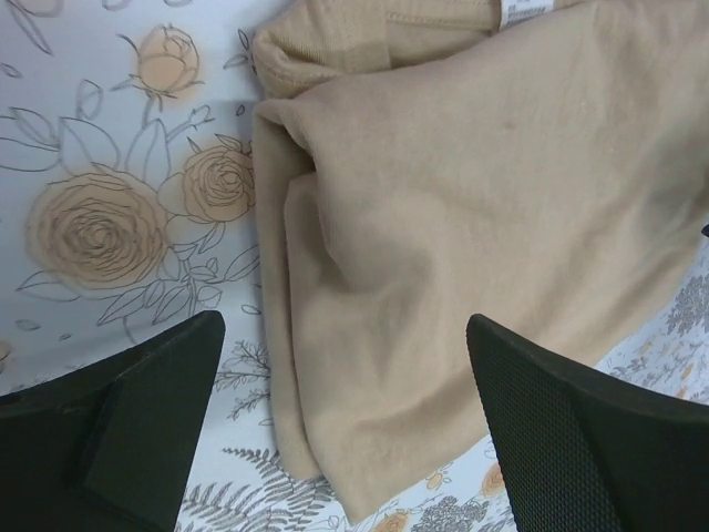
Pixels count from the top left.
For the point at x=698, y=277 and the point at x=275, y=57, which is farther from the camera?
Answer:
The point at x=698, y=277.
What's the distance from my viewpoint to the point at x=144, y=137?
Answer:
132 millimetres.
Is it the point at x=343, y=75 or the point at x=112, y=453 that's closer to the camera?
Answer:
The point at x=112, y=453.
Range to the point at x=509, y=338?
Answer:
116 millimetres.
What's the camera's distance to the point at x=211, y=67?
Answer:
134 millimetres.
Can you measure the point at x=144, y=137 to the point at x=698, y=277?
Answer:
461 millimetres.
